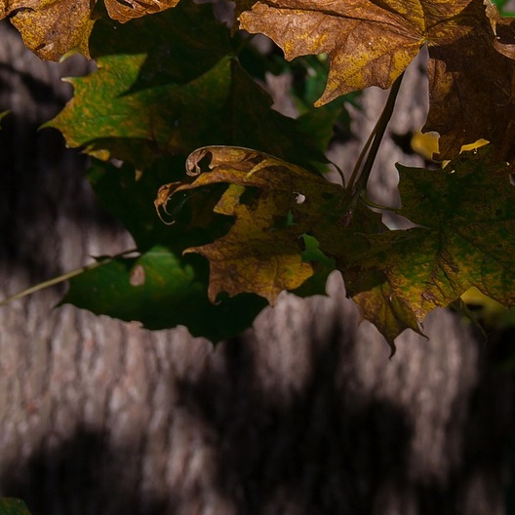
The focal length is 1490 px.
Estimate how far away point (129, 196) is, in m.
0.62
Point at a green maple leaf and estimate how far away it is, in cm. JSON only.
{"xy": [173, 95], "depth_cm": 58.3}
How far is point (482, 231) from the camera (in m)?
0.46
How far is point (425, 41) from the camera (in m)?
0.45
